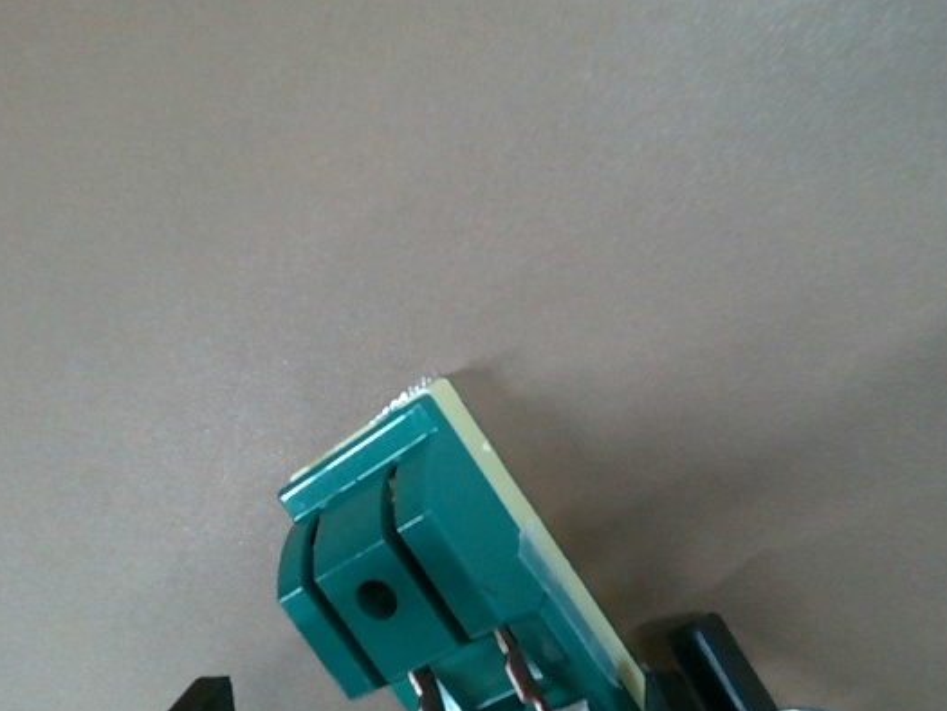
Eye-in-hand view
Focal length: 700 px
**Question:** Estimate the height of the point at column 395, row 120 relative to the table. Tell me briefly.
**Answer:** It's 0.000 meters up.

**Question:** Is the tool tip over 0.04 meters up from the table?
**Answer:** no

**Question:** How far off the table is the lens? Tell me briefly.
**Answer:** It's 0.164 meters up.

